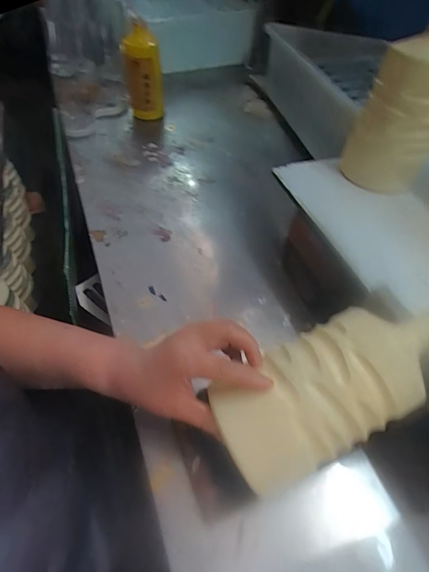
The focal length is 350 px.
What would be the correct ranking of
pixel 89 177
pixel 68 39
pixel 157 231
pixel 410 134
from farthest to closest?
pixel 68 39 > pixel 89 177 > pixel 157 231 > pixel 410 134

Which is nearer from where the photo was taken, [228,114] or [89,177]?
[89,177]

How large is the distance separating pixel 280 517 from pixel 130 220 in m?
0.486

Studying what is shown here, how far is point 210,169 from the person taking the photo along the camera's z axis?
0.721m

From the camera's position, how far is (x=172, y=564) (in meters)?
0.331

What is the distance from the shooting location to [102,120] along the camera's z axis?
77.9 centimetres

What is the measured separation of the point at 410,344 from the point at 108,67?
93.5cm

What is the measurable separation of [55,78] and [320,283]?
0.828 m

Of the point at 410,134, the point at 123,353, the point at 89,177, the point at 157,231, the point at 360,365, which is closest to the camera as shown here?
the point at 360,365

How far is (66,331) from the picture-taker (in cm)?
38.2

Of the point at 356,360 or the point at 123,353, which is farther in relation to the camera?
the point at 123,353

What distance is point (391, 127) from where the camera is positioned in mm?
456

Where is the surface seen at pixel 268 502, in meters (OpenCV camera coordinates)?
(0.059, 0.235, 0.376)

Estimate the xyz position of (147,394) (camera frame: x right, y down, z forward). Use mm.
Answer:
(-61, 99, 316)

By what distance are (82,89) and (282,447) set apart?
2.913 ft

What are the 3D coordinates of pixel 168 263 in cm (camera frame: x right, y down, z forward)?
(-7.5, -3.6, 55.8)

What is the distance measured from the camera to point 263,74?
32.24 inches

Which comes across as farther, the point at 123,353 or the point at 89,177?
the point at 89,177

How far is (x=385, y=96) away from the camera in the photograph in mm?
431

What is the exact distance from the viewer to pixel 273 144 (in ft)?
2.546

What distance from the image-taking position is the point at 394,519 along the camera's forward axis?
0.369 meters

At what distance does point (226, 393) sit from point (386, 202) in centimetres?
38.0

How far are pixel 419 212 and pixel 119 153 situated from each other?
0.566m
